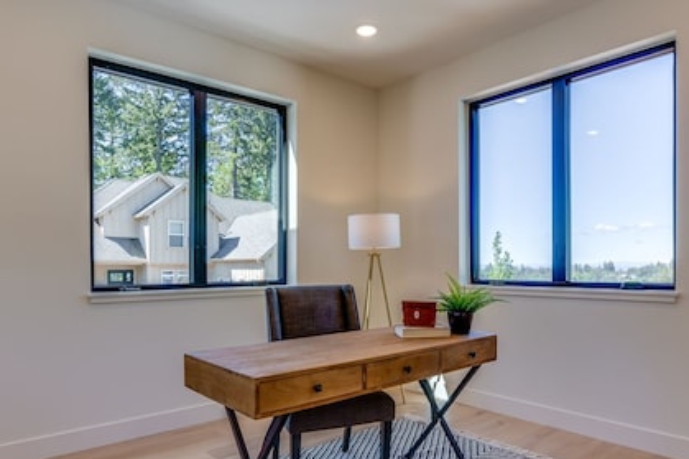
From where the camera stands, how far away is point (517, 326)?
11.1ft

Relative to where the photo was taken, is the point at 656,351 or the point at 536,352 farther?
the point at 536,352

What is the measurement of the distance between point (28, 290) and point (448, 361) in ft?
7.17

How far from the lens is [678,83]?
273 centimetres

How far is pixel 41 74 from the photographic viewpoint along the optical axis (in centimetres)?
283

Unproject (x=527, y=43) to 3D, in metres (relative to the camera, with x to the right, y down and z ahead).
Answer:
(1.19, -1.19, 3.42)

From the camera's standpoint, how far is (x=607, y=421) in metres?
2.88

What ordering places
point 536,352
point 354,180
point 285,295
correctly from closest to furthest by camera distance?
1. point 285,295
2. point 536,352
3. point 354,180

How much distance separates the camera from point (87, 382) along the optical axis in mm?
2875

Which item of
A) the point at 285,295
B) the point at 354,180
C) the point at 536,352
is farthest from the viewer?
the point at 354,180

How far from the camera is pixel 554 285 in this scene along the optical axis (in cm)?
326

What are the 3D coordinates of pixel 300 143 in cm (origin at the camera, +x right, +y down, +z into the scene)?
(-33, -63, 391)

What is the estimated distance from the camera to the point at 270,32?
3.47 metres

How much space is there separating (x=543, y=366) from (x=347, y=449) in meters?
1.40

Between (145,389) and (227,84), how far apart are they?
6.70 ft

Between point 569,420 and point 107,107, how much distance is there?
3364mm

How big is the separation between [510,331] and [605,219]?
3.06 ft

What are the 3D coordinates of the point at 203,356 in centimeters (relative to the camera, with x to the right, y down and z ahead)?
(-52, 47, 187)

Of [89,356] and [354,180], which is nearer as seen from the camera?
[89,356]

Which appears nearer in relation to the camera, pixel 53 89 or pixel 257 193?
pixel 53 89

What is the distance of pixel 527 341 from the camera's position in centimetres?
332

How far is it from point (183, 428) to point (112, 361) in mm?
616

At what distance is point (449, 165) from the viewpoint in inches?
152
